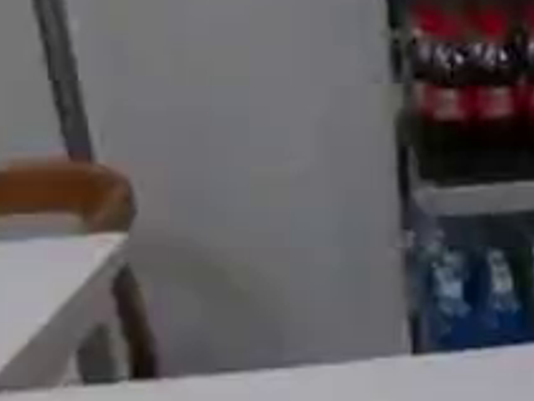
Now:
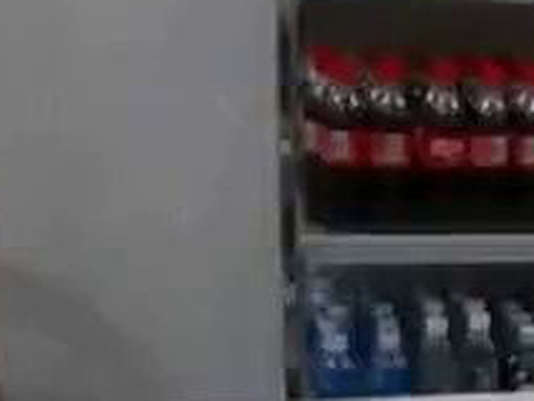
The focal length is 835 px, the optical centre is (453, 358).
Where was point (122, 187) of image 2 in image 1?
[247, 154]
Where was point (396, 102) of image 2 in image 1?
[499, 56]
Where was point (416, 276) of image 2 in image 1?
[527, 220]
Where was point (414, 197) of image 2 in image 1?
[520, 147]
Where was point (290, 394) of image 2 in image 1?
[413, 339]
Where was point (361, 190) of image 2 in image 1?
[469, 143]
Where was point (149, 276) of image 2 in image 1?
[276, 235]
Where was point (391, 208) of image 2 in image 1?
[499, 159]
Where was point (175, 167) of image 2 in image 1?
[293, 131]
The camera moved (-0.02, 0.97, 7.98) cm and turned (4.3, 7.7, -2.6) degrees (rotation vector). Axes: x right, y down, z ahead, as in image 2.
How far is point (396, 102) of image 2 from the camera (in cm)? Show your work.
Match in image 1: (499, 56)
Lens distortion: small
Without the rotation = (499, 56) rotated by (-4.3, -7.7, 2.6) degrees = (399, 125)
Parallax in y = 125 − 102 = 23 px
Pixels from centre = 125 − 358 = -233 px
Depth = (focal length × move down − pixels from centre × move ahead) ÷ parallax = (835 × 0.97 − (-233) × 7.98) ÷ 23 = (809.95 − (-1859.34)) ÷ 23 = 2669.29 ÷ 23 = 116.1 cm
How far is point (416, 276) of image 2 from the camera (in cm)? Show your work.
Match in image 1: (527, 220)
Lens distortion: small
Without the rotation = (527, 220) rotated by (-4.3, -7.7, 2.6) degrees = (419, 285)
Parallax in y = 285 − 276 = 9 px, too small to triangulate
Depth ≈ 142.0 cm
